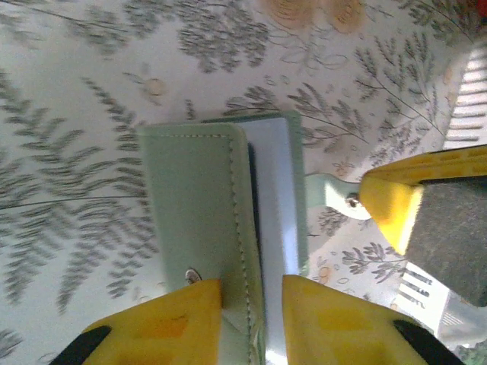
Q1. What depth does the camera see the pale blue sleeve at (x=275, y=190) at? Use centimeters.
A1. 15.5 centimeters, roughly.

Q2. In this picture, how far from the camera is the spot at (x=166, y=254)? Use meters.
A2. The spot at (x=166, y=254) sits about 0.142 meters away.

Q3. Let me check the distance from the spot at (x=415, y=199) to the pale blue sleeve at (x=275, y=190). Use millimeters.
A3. Best guess: 64 millimeters.

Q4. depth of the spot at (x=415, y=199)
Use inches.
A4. Close to 4.8 inches.

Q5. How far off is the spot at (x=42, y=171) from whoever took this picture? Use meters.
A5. I'd estimate 0.119 meters.

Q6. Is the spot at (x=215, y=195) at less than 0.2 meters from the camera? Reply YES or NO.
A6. YES

